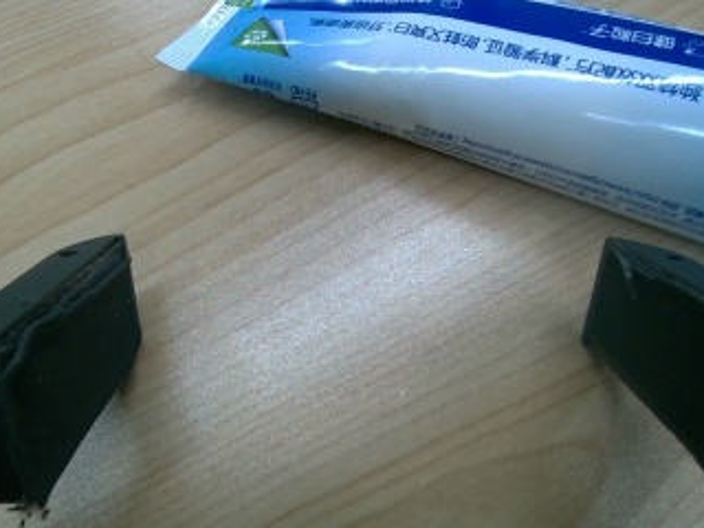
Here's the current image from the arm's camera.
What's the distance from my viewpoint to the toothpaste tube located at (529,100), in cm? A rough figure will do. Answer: 9 cm.
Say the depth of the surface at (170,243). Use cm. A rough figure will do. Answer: It's about 11 cm away.
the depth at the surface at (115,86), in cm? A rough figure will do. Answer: 12 cm or so.
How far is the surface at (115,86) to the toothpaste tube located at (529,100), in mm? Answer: Roughly 101 mm in a straight line.
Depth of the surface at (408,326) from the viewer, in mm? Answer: Around 101 mm.
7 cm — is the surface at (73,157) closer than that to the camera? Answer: Nope
